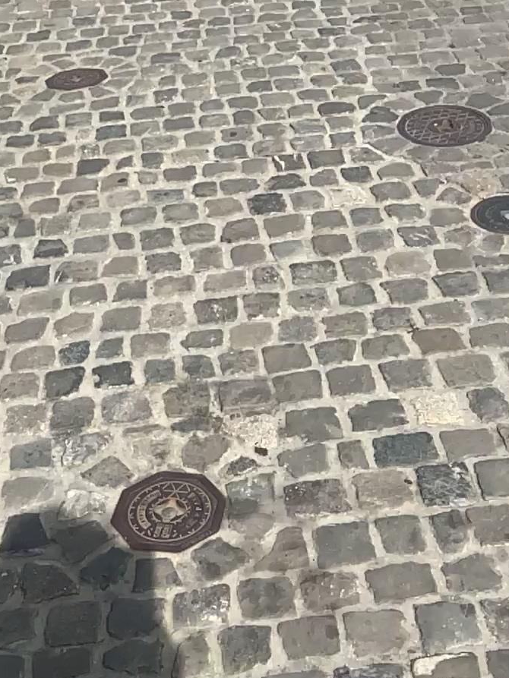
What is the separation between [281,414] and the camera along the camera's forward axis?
237 centimetres

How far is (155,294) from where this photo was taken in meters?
2.72

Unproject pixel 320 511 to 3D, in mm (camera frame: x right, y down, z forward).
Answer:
(114, 294, 2143)

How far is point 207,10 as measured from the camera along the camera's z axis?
4.20m

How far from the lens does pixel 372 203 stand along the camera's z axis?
118 inches

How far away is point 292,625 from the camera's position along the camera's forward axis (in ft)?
6.37

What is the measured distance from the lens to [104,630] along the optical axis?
1963mm

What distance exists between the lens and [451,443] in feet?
7.41

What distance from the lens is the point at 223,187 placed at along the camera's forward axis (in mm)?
3118

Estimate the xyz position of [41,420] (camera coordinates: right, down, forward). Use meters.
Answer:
(-0.41, 0.16, 2.40)

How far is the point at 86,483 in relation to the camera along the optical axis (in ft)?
7.39
